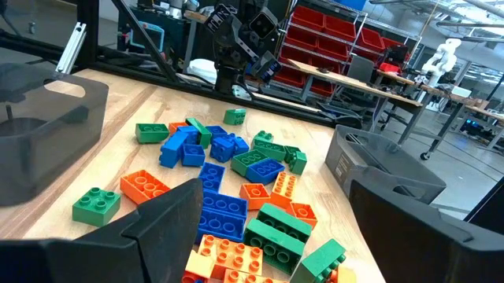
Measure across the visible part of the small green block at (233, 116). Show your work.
True size ≈ 4.8 cm
Edges: (224, 116), (244, 116)
Size in pixels = 244 − 224 = 20 px
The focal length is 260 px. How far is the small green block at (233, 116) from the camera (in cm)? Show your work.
Depth = focal length × true size ÷ size in pixels = 260 × 4.8 ÷ 20 = 62.4 cm
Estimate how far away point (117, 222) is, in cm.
6.4
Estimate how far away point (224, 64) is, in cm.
69.2
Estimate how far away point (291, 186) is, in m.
0.373
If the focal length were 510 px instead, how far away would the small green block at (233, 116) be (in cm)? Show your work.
Depth = focal length × true size ÷ size in pixels = 510 × 4.8 ÷ 20 = 122.4 cm
